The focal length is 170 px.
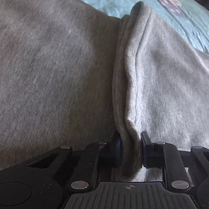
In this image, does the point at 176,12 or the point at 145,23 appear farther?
the point at 176,12

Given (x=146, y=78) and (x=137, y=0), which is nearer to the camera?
(x=146, y=78)

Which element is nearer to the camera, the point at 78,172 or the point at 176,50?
the point at 78,172

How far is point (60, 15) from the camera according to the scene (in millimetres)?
185

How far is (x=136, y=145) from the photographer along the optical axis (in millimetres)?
123

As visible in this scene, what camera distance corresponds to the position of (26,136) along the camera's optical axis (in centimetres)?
13.0

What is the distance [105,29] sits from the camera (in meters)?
0.213

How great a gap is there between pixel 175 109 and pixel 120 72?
81mm

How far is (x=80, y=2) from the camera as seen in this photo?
208 millimetres

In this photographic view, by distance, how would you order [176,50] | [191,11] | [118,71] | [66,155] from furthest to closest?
1. [191,11]
2. [176,50]
3. [118,71]
4. [66,155]

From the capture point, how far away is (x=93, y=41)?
19.8 cm

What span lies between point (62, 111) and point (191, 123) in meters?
0.149

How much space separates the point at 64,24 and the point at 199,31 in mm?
407

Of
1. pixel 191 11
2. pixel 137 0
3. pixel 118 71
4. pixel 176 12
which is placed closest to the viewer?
pixel 118 71

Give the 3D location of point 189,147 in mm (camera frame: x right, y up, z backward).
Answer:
(94, -50, -173)

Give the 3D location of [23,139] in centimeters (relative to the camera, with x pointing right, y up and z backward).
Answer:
(-6.8, -2.9, -12.9)

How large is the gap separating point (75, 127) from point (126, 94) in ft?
0.178

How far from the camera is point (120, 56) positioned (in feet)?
0.562

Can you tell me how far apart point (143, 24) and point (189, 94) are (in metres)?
0.110

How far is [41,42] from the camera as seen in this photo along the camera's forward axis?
6.59 inches

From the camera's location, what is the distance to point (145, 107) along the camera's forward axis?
6.61 inches

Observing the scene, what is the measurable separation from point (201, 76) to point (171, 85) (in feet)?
0.235

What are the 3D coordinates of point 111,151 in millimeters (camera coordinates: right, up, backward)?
(4, -29, -102)
